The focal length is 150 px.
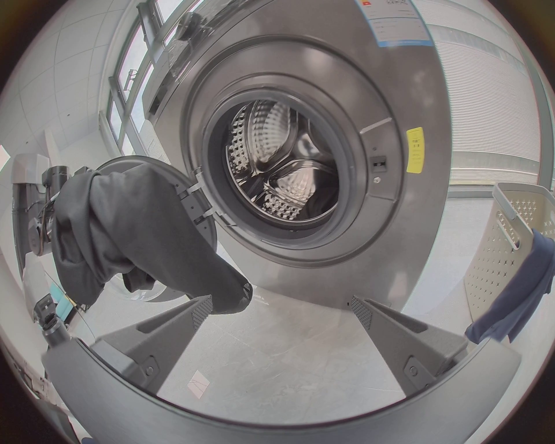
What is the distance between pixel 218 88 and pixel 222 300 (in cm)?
35.0

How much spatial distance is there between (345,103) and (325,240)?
9.08 inches

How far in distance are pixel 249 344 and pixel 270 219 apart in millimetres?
457

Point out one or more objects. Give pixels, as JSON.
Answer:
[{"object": "garment", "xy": [139, 231]}]

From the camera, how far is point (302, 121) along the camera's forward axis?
412mm

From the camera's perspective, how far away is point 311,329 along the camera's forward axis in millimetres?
425

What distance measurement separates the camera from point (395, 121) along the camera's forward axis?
12.3cm

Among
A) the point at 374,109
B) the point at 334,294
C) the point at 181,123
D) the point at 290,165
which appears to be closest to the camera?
the point at 374,109

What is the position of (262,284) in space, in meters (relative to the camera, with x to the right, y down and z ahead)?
(-0.063, 0.264, 0.591)

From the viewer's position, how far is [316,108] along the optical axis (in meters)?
0.157

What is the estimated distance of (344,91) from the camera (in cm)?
13.2

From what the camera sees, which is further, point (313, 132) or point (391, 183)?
point (313, 132)

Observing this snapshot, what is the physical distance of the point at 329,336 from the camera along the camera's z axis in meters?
0.385

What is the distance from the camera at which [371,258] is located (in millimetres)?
254

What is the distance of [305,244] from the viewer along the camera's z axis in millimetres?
316

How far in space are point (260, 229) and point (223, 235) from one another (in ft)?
0.513

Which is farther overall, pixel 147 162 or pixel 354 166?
pixel 147 162

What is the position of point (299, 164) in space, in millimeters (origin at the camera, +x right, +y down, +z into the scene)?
(78, -201, 513)
